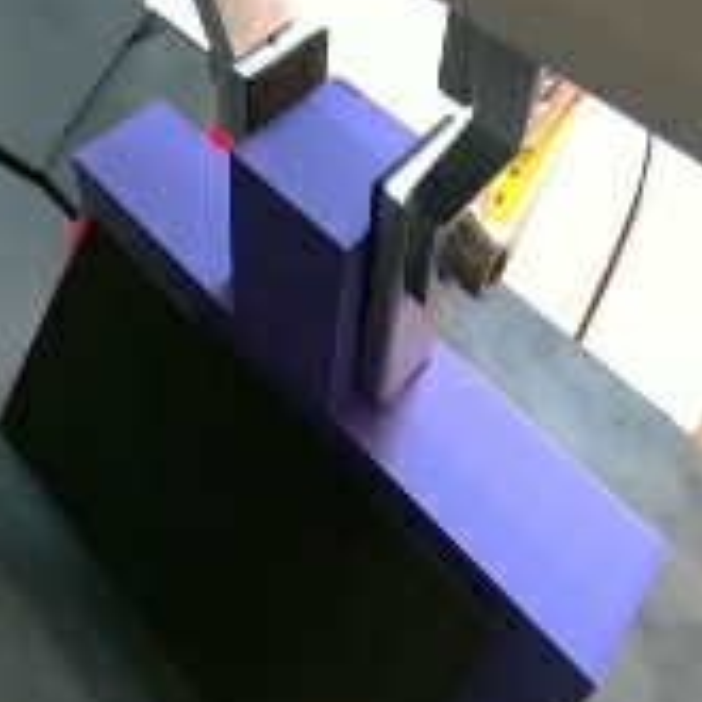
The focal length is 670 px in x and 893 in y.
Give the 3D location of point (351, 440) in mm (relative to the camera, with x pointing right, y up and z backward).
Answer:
(0, -14, -136)

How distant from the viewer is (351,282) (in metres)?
0.12

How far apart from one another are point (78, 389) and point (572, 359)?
37.5cm

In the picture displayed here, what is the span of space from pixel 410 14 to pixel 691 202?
0.872ft

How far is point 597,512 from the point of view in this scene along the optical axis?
0.449ft

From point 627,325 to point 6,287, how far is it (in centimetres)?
48.0

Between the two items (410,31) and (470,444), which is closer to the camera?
(470,444)

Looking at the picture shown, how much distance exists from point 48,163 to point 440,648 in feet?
1.52

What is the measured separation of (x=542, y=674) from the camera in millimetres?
124

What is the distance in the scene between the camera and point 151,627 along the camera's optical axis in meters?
0.14

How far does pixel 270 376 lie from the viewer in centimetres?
14.4

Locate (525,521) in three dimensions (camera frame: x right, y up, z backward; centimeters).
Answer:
(3.4, -2.5, -13.3)

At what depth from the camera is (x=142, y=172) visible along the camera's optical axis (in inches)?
6.87

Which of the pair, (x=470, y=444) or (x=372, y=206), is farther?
(x=470, y=444)

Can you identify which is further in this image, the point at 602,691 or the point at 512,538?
the point at 602,691

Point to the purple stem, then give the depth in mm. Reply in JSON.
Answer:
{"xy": [291, 287], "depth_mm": 130}

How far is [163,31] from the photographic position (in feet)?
2.03

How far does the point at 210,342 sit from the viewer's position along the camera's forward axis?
0.484 feet
